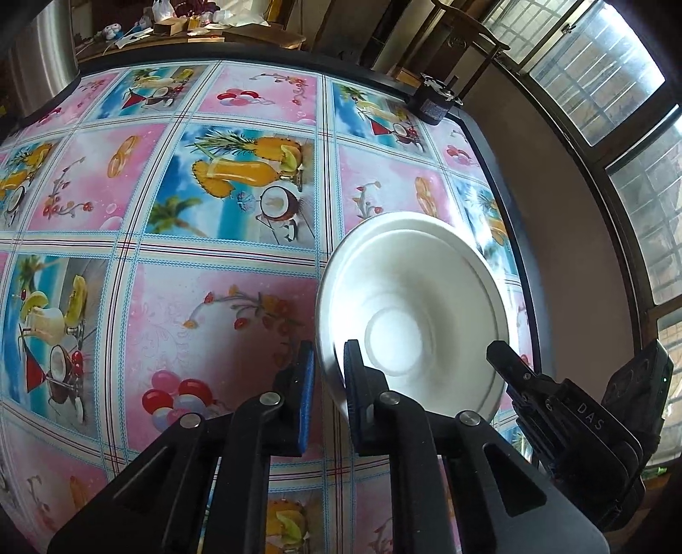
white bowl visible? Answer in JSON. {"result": true}
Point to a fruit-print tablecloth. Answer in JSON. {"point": [222, 315]}
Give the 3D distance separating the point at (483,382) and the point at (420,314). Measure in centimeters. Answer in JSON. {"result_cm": 7.0}
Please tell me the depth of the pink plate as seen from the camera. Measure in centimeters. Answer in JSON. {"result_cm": null}
